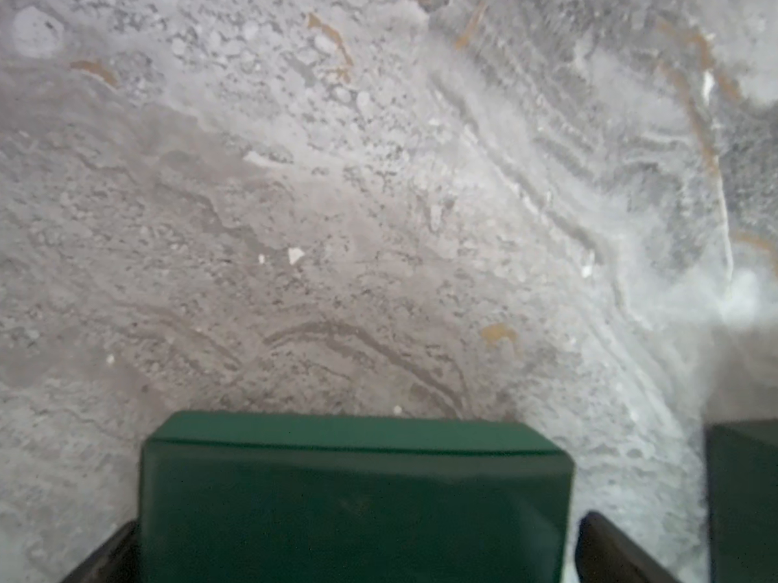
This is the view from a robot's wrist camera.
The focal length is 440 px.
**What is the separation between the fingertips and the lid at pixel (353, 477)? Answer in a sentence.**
Measured from the fingertips, the lid at pixel (353, 477) is 1.1 inches away.

